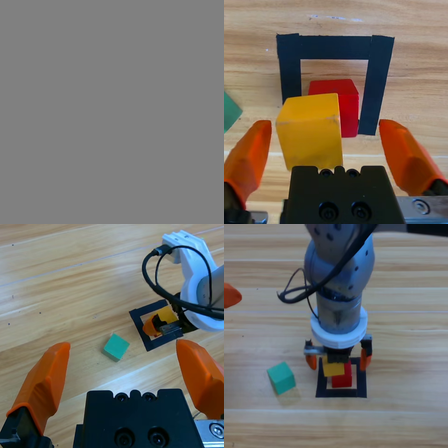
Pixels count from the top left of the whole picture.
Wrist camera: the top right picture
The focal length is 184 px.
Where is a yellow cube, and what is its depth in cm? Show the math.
Position in the image: (308, 131)
Opposite edges: (277, 134), (341, 130)
Apparent size = √((341 - 277)² + (134 - 130)²) = 64 px
Actual size ≈ 3.8 cm
Distance = focal length · actual size / apparent size = 184 · 3.8 / 64 = 10.9 cm
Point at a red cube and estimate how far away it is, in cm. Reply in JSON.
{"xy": [349, 113], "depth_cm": 14.7}
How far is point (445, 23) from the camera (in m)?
0.151
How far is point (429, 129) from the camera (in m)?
0.201
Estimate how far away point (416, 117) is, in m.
0.194
